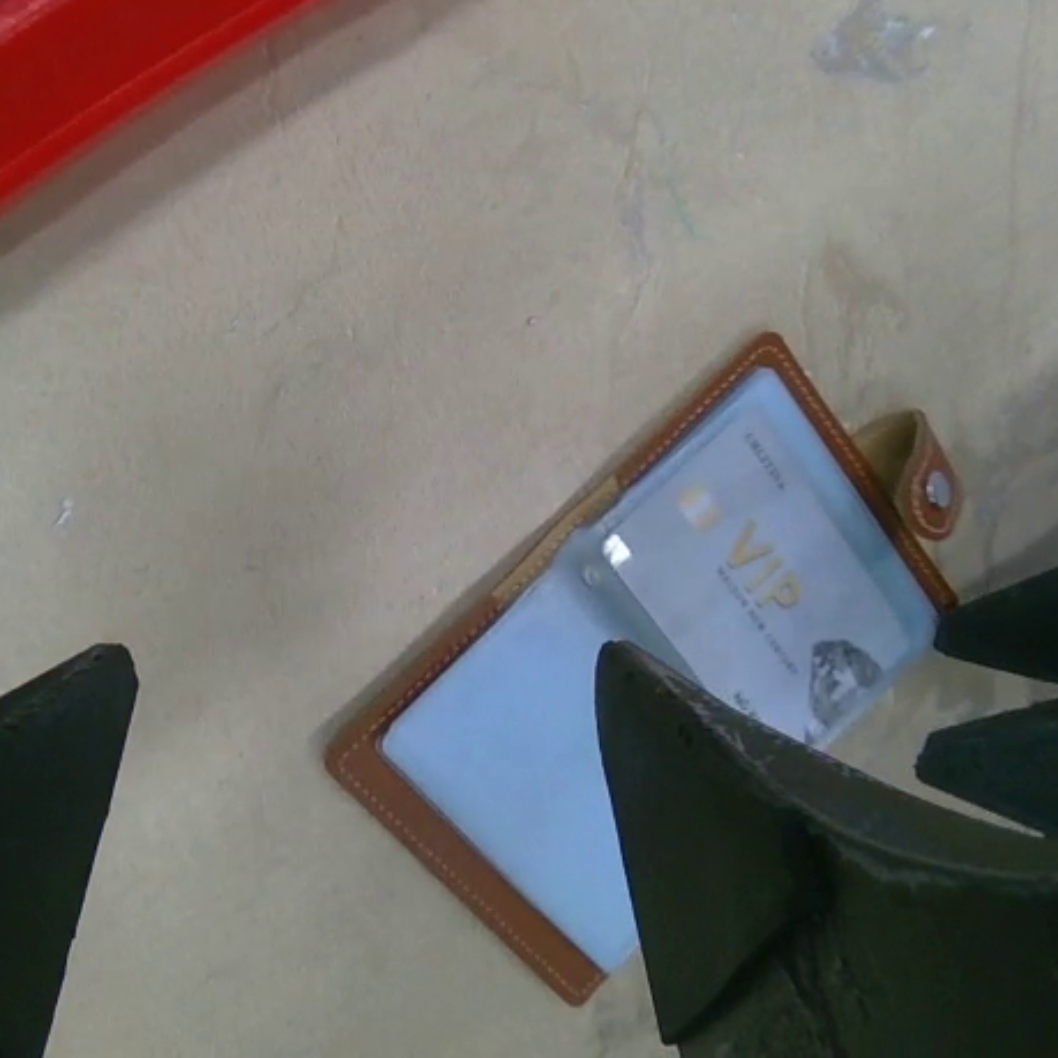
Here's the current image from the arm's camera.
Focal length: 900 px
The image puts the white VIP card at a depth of 228 mm.
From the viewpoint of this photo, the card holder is 218 mm away.
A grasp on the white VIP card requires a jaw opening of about 53 mm.
